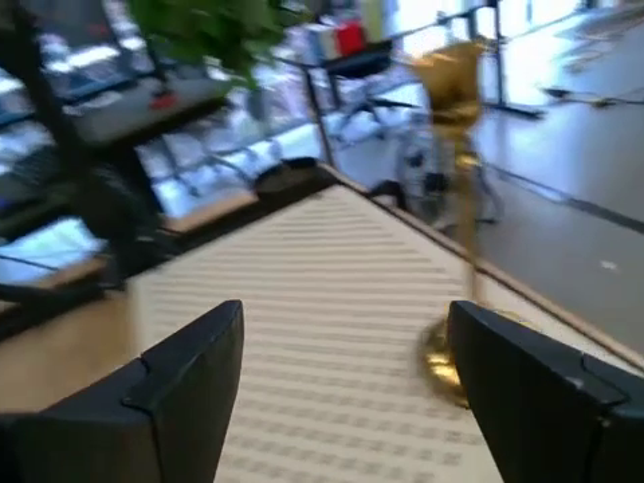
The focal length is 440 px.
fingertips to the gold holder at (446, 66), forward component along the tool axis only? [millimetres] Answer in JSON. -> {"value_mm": 71}
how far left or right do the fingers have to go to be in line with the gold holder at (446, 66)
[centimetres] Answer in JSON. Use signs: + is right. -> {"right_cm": 3.7}
